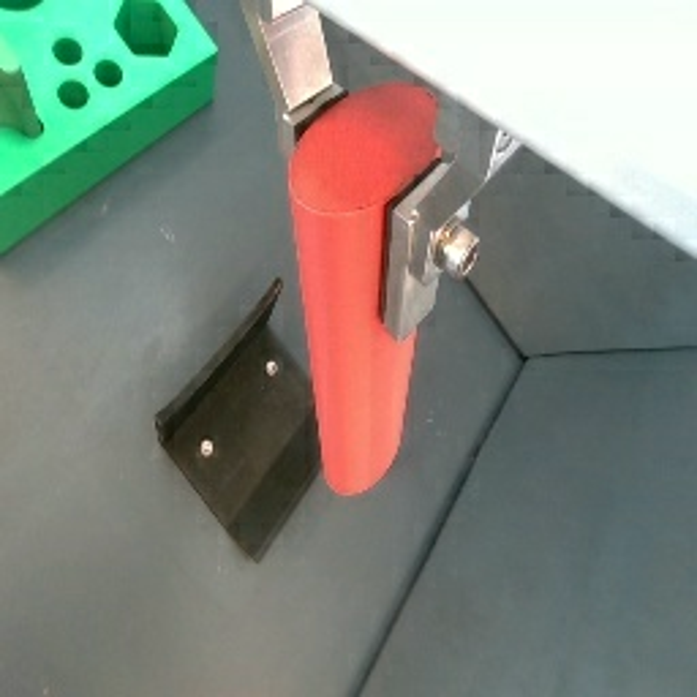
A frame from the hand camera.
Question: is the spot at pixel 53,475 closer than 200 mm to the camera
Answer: no

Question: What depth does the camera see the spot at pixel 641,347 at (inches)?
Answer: ~17.8 in

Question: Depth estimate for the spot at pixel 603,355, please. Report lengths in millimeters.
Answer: ~463 mm

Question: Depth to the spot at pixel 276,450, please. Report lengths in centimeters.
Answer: ~36.9 cm

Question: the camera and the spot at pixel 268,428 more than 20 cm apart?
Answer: yes

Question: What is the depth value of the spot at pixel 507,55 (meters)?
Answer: ~0.066 m

